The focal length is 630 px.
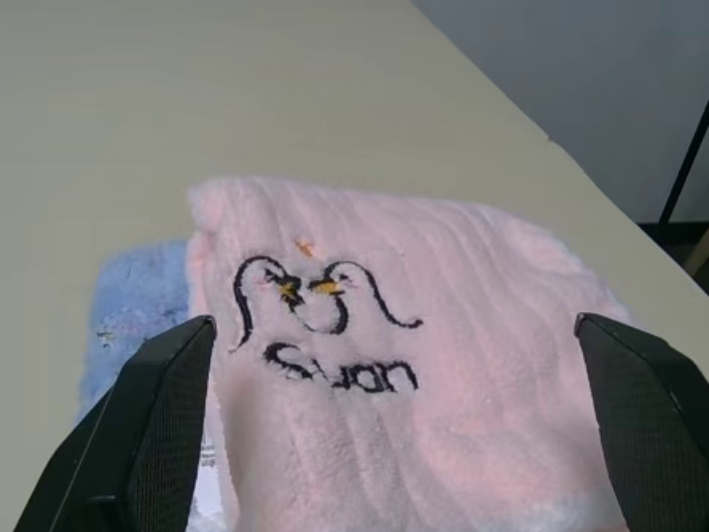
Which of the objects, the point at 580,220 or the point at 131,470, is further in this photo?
the point at 580,220

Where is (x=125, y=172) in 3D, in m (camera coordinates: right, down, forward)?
(-0.141, -0.057, 0.388)

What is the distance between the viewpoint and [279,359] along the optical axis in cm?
16.7

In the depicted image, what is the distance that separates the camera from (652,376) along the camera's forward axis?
9.7cm

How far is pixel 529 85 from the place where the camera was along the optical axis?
1.250m

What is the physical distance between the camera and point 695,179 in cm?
157.1

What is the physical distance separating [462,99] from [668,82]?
100.0cm

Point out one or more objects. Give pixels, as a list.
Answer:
- pale pink embroidered cloth (387, 399)

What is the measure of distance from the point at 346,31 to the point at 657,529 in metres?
0.644

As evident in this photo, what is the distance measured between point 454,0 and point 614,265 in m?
0.868

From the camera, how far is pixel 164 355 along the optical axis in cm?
10.2

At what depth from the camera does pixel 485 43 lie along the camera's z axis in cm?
117.0

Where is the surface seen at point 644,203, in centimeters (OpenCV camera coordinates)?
(70.1, -15.1, 153.0)

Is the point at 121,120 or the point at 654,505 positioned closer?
the point at 654,505

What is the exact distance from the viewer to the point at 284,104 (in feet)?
1.652

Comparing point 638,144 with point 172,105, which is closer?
point 172,105

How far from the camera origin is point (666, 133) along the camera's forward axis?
1.421 meters

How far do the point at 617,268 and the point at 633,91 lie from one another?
111.3cm
